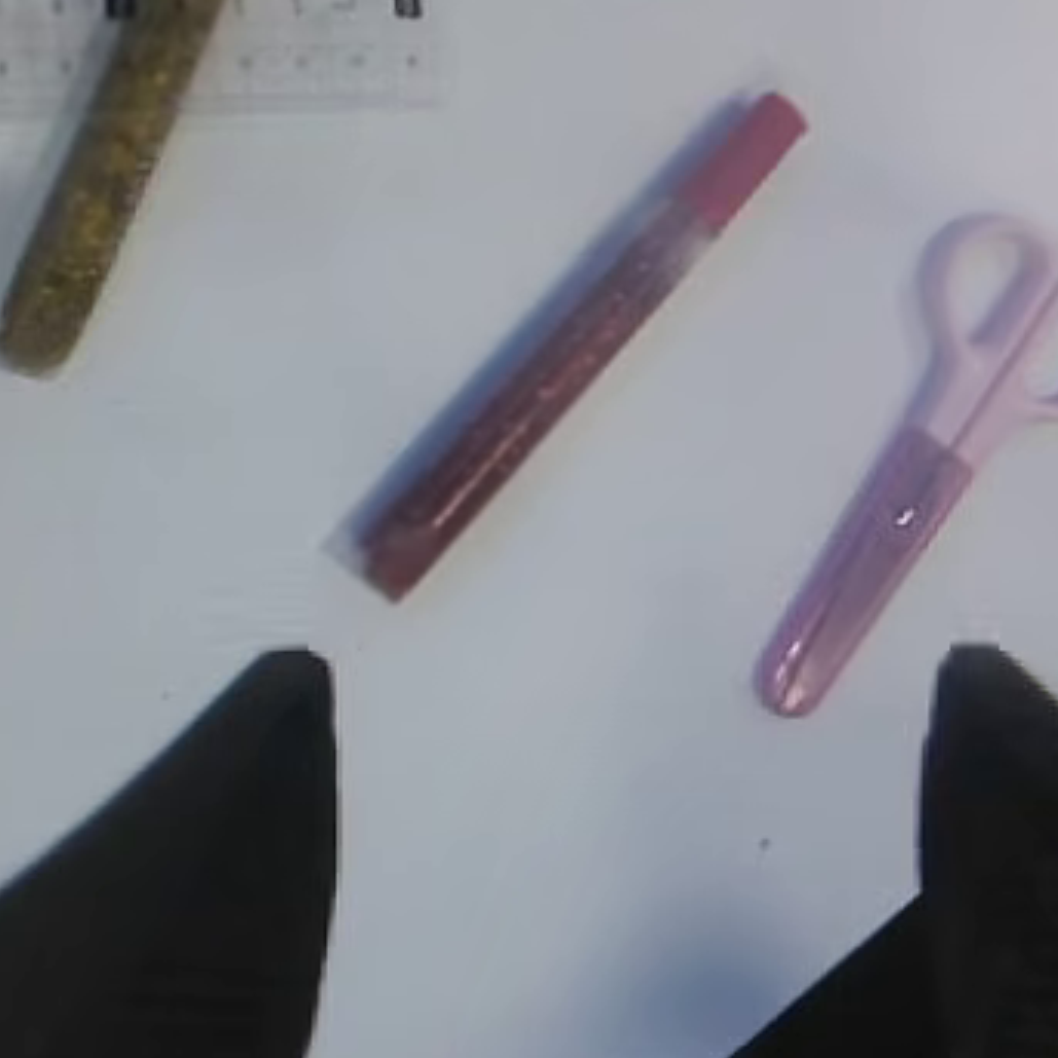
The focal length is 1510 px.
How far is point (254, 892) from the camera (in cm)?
9.6
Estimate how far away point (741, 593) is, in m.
0.322
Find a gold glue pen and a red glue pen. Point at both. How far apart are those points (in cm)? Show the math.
Gold glue pen: pixel (155, 35), depth: about 26.5 cm
Red glue pen: pixel (578, 343), depth: about 29.7 cm
Offset in the image plane: about 9.0 cm
Depth offset = 29.7 - 26.5 = 3.2 cm
Total distance = sqrt(offset in the image plane^2 + depth offset^2) = sqrt(9.0^2 + 3.2^2) = 9.6 cm
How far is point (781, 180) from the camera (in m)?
0.322
